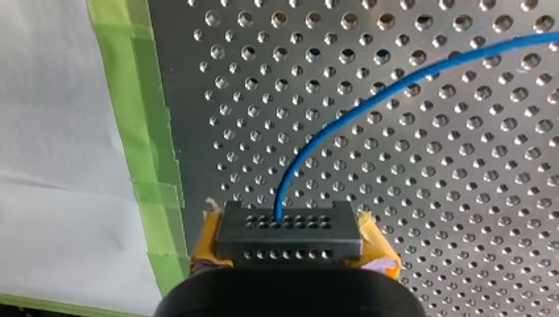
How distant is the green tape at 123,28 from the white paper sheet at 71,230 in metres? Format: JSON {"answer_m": 0.238}
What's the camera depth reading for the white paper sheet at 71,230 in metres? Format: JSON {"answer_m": 0.399}
